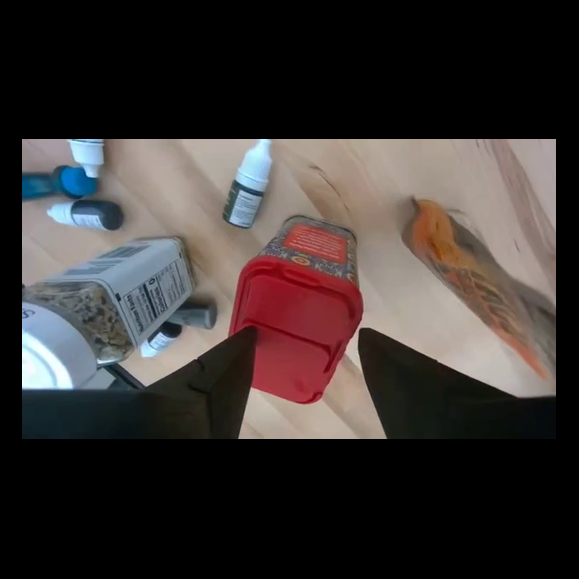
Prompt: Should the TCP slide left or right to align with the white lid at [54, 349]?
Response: Left.

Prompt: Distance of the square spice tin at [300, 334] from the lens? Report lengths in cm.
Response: 11.0 cm.

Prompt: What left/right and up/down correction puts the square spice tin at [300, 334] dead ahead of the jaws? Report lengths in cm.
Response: Left 0.5 cm; up 0.0 cm.

